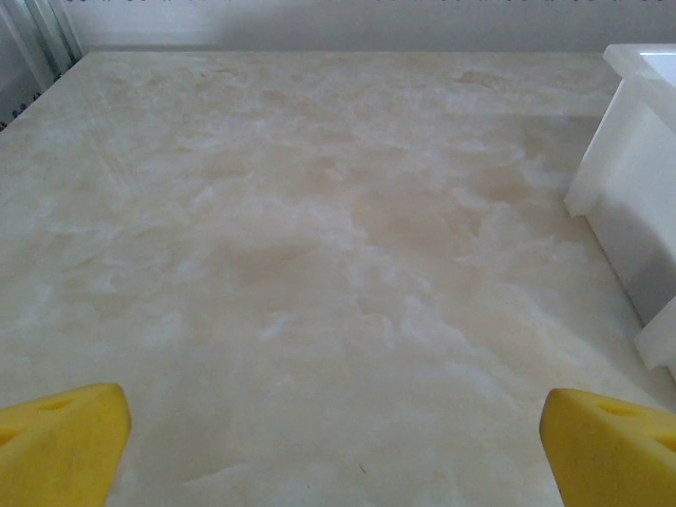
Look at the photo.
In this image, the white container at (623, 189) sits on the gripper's right.
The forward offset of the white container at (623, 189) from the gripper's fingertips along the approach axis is 5 in.
